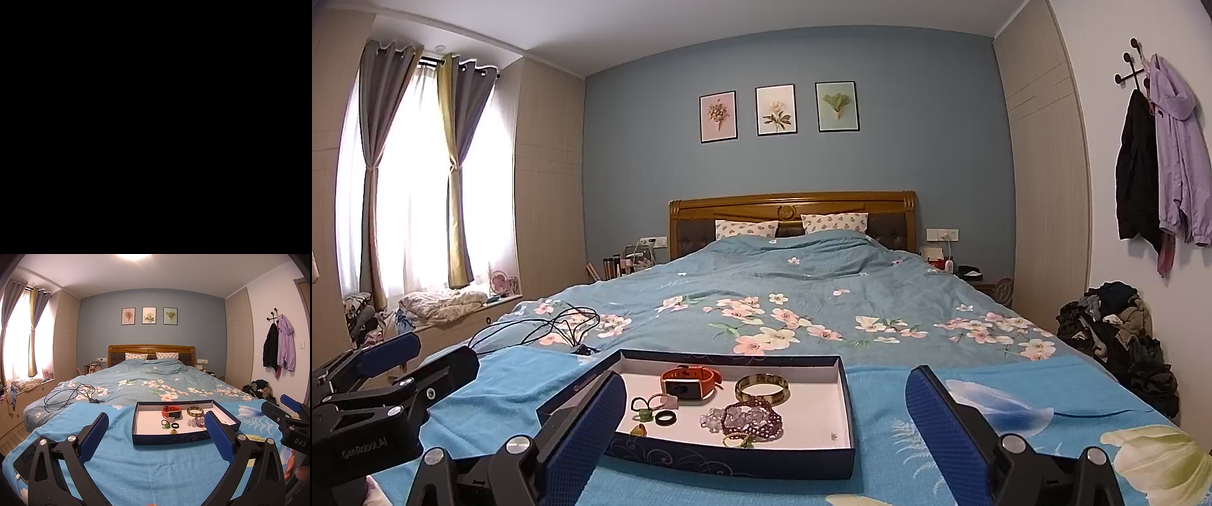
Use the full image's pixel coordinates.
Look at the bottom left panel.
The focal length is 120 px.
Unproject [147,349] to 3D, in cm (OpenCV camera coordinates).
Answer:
(-19.1, -58.1, 233.9)

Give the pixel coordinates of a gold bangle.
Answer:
(195, 410)

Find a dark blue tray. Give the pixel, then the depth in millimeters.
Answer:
(174, 439), 244 millimeters

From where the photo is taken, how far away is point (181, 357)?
7.564 ft

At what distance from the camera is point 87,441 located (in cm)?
6.6

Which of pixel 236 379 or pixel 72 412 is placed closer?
pixel 72 412

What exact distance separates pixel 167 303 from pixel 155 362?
4.501 feet

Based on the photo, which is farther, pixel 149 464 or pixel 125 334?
pixel 125 334

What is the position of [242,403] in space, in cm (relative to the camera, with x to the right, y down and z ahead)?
(40.4, 11.4, 44.5)

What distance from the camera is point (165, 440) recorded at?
0.243m

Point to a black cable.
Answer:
(69,394)

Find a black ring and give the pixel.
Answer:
(174, 425)

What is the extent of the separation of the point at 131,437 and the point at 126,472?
107 mm

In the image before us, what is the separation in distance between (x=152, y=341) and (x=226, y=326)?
71.16 inches

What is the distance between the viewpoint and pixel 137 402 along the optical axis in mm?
413

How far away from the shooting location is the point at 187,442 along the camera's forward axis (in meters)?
0.249

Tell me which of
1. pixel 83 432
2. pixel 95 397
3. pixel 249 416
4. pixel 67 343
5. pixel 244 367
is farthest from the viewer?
pixel 67 343

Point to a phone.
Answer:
(27, 457)

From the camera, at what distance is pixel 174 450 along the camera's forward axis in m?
0.226

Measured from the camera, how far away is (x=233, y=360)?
2.175 meters

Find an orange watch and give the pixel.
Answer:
(171, 411)

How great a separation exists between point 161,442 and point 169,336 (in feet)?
7.776

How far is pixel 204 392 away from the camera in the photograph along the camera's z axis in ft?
3.024
